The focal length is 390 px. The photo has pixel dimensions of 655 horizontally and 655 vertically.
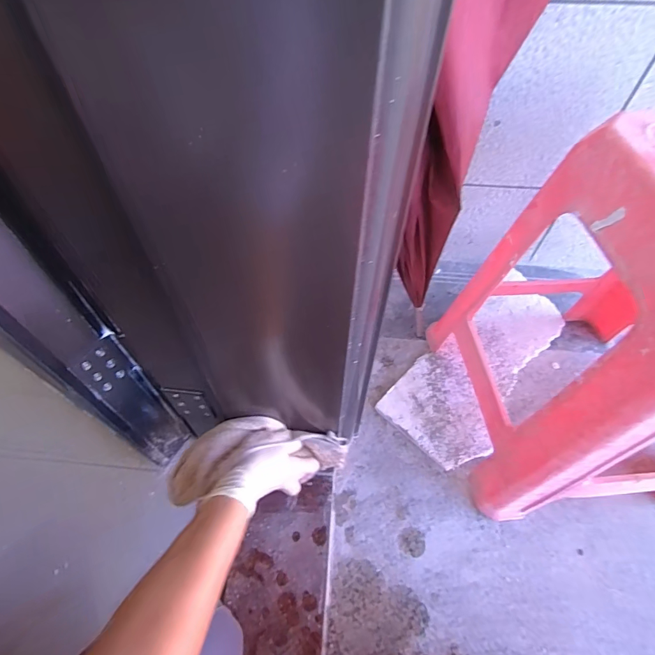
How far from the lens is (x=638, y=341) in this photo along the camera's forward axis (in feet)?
1.26

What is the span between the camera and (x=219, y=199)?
51.7 centimetres

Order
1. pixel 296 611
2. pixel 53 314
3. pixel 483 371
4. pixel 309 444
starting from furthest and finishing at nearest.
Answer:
pixel 483 371
pixel 296 611
pixel 309 444
pixel 53 314

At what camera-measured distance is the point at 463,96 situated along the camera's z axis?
0.56 m

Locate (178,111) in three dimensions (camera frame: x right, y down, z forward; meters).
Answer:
(-0.162, -0.236, 0.417)

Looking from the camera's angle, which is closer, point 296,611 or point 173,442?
point 296,611

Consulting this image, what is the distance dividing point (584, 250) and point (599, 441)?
0.64m

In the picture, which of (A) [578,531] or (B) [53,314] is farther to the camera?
(A) [578,531]

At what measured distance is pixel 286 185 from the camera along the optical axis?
52.3 cm

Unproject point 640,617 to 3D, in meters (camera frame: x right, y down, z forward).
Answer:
(0.450, 0.417, 0.583)

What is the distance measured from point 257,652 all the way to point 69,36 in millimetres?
718

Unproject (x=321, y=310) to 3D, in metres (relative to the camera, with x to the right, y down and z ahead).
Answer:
(-0.010, -0.027, 0.621)

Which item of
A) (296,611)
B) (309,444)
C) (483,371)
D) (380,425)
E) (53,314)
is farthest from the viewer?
(380,425)

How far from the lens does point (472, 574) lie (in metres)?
0.61

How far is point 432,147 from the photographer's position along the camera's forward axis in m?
0.54

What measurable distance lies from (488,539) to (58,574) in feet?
2.17

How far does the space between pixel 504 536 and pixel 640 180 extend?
0.54 metres

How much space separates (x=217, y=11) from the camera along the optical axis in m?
0.34

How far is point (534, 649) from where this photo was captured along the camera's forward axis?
21.95 inches

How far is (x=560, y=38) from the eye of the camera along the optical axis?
0.58 metres

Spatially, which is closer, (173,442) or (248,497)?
(248,497)

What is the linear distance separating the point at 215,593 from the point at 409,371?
1.733 ft

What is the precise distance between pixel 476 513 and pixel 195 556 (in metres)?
0.49
